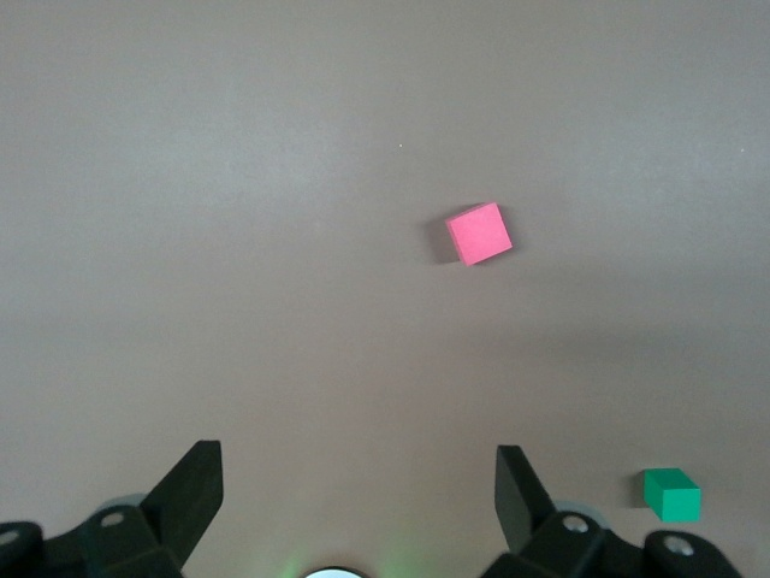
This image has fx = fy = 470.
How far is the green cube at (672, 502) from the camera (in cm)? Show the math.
Physical span ≈ 6.9 cm
Edges: (672, 469), (672, 522)
Span in the image = 522 - 469 = 53 px
Distance = focal length · physical span / span in the image = 470 · 6.9 / 53 = 61.2 cm
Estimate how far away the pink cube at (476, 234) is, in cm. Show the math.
Physical span ≈ 6.3 cm
Edges: (454, 243), (503, 224)
Span in the image = √((503 - 454)² + (243 - 224)²) = 53 px
Distance = focal length · physical span / span in the image = 470 · 6.3 / 53 = 55.9 cm
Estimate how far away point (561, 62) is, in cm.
57.3
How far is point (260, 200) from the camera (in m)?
0.613
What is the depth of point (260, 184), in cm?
60.9
